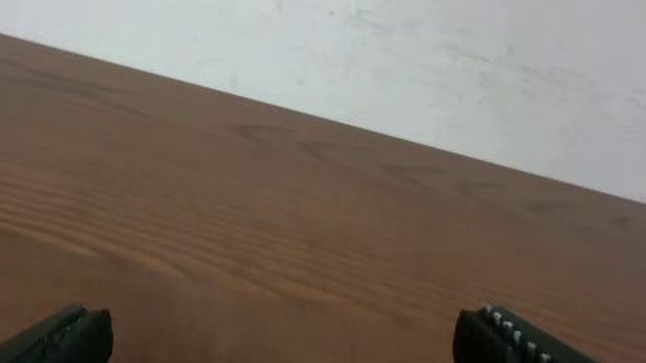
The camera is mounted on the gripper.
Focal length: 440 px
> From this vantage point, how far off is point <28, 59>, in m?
0.511 meters
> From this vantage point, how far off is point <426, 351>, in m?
0.327 meters
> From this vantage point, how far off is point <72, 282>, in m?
0.277 meters
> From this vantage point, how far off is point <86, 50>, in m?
0.562 meters
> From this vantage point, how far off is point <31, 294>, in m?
0.259 meters
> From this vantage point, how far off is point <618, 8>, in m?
0.564 meters
